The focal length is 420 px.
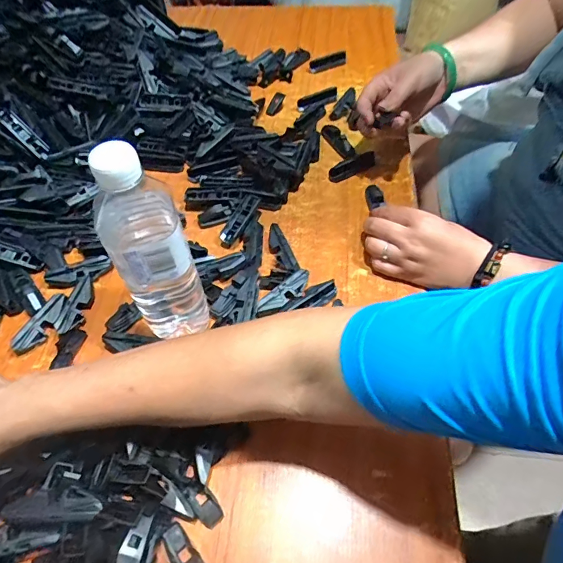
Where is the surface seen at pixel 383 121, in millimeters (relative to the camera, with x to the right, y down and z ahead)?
(127, -199, 522)

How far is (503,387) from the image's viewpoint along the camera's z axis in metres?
0.196

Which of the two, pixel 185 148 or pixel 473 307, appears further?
pixel 185 148

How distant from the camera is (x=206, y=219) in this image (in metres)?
0.534

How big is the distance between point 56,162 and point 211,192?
0.738ft

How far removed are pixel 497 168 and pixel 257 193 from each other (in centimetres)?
42.1

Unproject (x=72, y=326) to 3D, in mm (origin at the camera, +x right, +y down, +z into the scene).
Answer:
(-222, 47, 445)

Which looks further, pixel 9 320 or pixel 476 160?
pixel 476 160

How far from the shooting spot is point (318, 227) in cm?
52.9

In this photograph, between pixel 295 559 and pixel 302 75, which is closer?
pixel 295 559

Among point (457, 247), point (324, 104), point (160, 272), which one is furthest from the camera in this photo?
point (324, 104)

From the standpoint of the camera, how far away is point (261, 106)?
2.292ft

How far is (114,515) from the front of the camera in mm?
321

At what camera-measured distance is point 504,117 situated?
0.947 metres

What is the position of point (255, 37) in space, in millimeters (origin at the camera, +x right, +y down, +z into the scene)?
(-58, -551, 948)

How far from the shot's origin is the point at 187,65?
0.681 meters

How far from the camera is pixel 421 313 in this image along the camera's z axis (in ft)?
0.792

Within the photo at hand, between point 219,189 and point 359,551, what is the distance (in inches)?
16.54

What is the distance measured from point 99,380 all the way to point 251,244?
240 millimetres

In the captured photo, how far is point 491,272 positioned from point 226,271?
10.94 inches

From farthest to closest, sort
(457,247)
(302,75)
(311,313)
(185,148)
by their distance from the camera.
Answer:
(302,75) → (185,148) → (457,247) → (311,313)

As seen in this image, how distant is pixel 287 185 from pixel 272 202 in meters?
0.034

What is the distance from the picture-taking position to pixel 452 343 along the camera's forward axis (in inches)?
8.40
